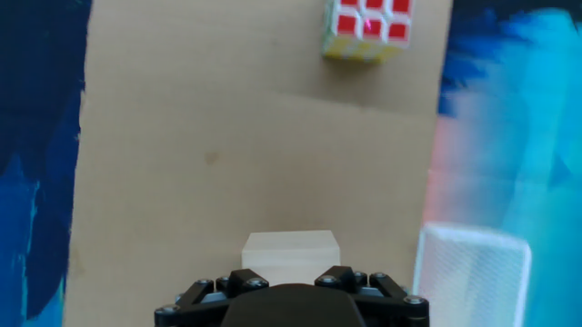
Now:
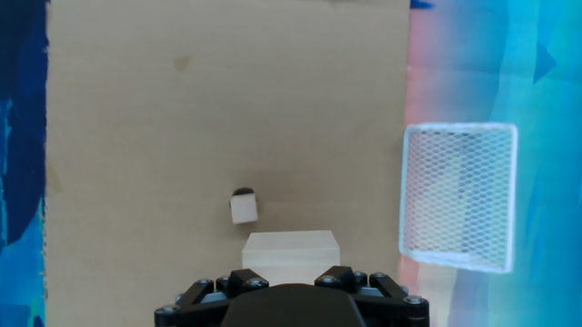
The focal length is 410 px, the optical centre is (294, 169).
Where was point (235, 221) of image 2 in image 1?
hidden
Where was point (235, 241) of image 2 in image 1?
hidden
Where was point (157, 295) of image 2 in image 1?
out of view
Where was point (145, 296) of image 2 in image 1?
out of view
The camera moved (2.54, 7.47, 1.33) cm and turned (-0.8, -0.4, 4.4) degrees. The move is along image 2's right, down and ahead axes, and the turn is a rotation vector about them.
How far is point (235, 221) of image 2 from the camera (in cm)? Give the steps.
In image 1: hidden, so can't triangulate
Depth ≈ 32.6 cm
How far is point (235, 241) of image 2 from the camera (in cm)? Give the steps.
In image 1: hidden, so can't triangulate
Depth ≈ 34.2 cm
